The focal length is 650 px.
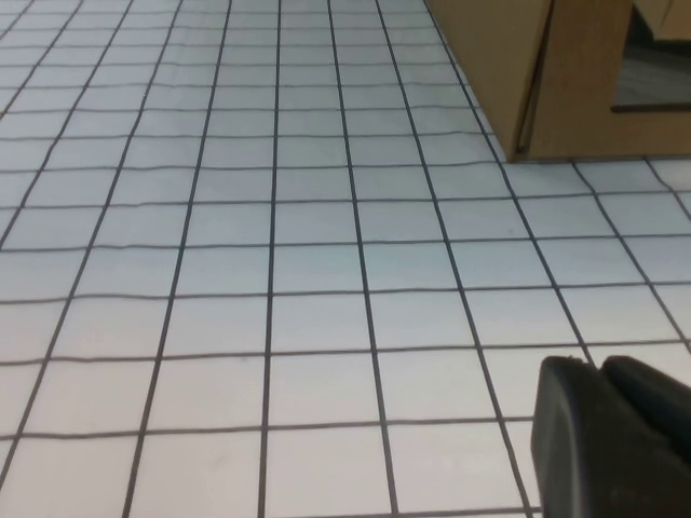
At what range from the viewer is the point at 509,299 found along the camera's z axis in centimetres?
32.7

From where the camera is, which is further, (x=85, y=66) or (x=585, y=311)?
(x=85, y=66)

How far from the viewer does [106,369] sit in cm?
28.7

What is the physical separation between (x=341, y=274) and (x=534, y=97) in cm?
16.4

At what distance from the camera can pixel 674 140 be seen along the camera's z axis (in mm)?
408

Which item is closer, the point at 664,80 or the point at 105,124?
the point at 664,80

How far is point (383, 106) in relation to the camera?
0.484 m

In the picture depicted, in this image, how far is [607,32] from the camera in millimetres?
361

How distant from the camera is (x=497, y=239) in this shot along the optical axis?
14.33 inches

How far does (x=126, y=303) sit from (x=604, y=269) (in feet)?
0.801

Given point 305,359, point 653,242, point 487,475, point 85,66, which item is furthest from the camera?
point 85,66

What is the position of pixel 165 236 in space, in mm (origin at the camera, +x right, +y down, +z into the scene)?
(-95, -17, 360)

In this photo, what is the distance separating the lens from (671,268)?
34.8 centimetres

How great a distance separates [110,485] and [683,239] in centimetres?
31.7

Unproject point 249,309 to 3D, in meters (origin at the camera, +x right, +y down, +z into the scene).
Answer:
(-0.043, 0.020, 0.318)

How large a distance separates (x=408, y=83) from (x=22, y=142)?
282mm

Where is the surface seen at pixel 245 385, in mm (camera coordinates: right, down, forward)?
(-40, 51, 281)

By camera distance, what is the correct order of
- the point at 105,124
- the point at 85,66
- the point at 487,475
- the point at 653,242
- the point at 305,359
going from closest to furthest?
the point at 487,475
the point at 305,359
the point at 653,242
the point at 105,124
the point at 85,66

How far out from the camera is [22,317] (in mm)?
310

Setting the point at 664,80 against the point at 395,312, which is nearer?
the point at 395,312

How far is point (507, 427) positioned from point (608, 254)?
0.450 feet

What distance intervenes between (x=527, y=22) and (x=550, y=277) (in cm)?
15.3

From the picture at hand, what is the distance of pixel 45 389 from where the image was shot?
27.9 cm
